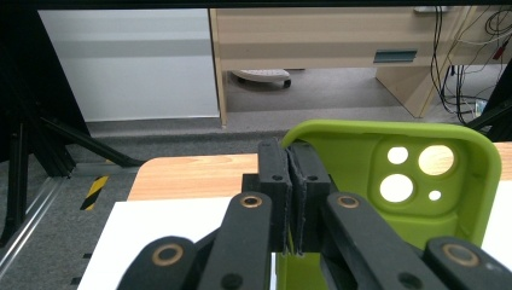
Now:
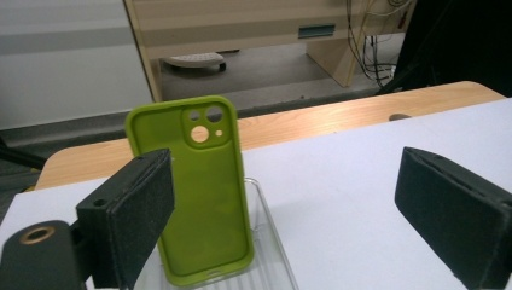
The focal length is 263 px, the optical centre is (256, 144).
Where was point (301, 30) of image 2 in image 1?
[377, 54]
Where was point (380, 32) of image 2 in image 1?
[471, 62]
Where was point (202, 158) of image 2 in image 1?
hidden
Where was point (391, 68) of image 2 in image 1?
[476, 102]
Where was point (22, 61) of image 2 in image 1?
[115, 63]
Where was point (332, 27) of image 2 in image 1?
[413, 53]
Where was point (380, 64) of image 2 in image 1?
[463, 97]
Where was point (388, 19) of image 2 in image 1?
[482, 49]
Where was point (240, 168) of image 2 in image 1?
hidden
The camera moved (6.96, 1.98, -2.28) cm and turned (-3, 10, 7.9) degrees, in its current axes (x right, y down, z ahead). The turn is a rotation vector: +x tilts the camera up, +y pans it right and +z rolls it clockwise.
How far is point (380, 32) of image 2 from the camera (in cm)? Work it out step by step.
Same point in image 1: (471, 62)
Lens distortion: small
Corrected for the turn = (471, 62) rotated by (3, -10, -7.9) degrees = (394, 33)
Shift in x = 394 - 380 = 14 px
Pixels from centre = 394 - 256 = 138 px
Depth = (focal length * move right - pixels from centre * move ahead) / shift = (263 * 6.96 - 138 * (-2.28)) / 14 = (1830.48 - (-314.64)) / 14 = 2145.12 / 14 = 153.2 cm
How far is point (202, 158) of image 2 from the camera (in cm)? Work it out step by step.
Same point in image 1: hidden, so can't triangulate
Depth by eye: about 20.0 cm
